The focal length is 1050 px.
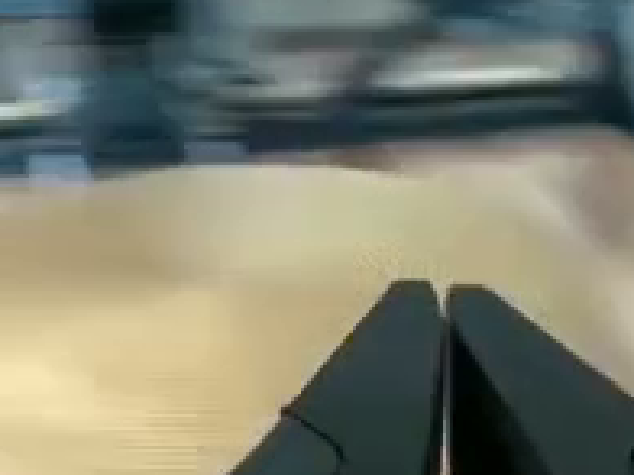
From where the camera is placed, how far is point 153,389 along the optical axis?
18.61 inches

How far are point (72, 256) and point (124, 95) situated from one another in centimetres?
17.1

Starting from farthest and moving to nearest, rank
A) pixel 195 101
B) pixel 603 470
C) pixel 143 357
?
pixel 195 101 → pixel 143 357 → pixel 603 470

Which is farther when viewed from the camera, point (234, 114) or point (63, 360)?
point (234, 114)

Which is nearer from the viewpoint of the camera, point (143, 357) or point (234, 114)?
point (143, 357)

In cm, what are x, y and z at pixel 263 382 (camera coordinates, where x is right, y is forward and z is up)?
(-2.3, 47.4, -6.4)

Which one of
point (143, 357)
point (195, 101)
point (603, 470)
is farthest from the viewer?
point (195, 101)

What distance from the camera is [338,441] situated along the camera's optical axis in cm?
7.1

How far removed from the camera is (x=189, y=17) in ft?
2.371

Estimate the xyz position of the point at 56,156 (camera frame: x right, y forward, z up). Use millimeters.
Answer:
(-186, 758, 59)

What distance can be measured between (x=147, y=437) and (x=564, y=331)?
203 mm

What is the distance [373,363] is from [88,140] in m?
0.694

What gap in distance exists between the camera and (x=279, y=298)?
21.63 inches

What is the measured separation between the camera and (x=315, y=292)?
21.87 inches

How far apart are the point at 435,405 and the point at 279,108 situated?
72.5 centimetres

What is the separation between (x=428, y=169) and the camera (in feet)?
2.369

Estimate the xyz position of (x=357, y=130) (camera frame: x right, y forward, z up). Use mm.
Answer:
(31, 781, 80)

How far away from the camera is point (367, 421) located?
74 mm

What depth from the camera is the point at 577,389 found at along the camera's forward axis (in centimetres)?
8.0

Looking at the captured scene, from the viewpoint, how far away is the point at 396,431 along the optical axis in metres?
0.073

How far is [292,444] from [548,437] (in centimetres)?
1.8

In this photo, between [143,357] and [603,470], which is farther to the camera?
[143,357]

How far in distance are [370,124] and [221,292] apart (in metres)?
0.263
